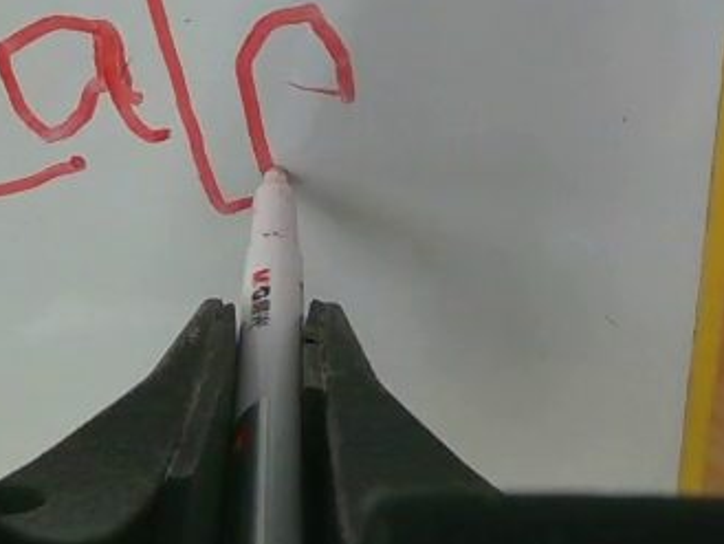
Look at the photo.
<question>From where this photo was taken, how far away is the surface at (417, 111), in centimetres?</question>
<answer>18 centimetres</answer>
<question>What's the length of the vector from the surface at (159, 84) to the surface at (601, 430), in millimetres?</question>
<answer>137 millimetres</answer>
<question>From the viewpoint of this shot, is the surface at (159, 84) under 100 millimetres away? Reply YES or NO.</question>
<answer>NO</answer>
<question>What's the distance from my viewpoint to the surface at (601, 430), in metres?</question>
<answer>0.24 metres</answer>
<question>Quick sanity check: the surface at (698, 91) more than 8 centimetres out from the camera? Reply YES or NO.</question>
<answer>YES</answer>
